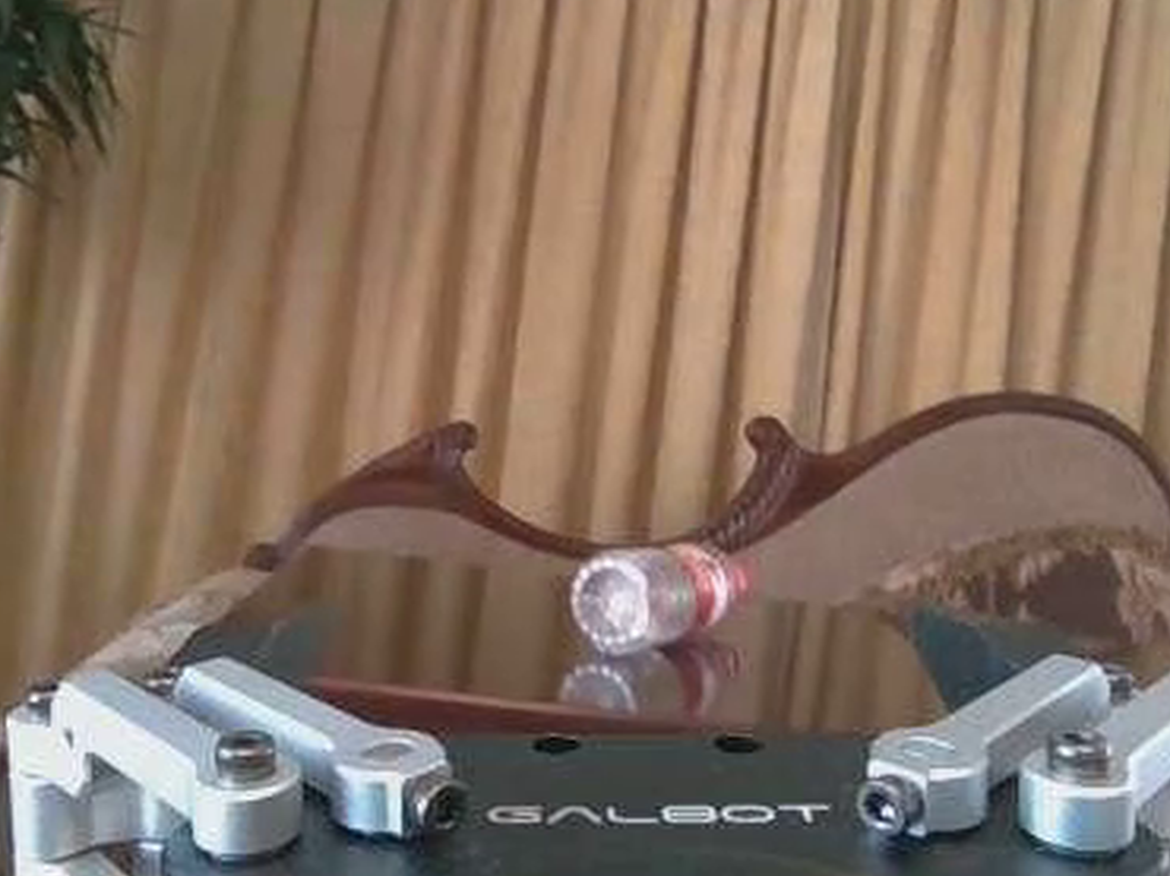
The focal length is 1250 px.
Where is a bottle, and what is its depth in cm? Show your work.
Position in the image: (637, 599)
Edges: (653, 549), (664, 643)
Size in the image = sqrt((664 - 653)^2 + (643 - 549)^2) = 95 px
Physical size ≈ 5.8 cm
Depth = focal length * physical size / size in the image = 1250 * 5.8 / 95 = 76.3 cm
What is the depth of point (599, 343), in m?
2.813
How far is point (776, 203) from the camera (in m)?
2.798
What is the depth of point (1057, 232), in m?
2.896
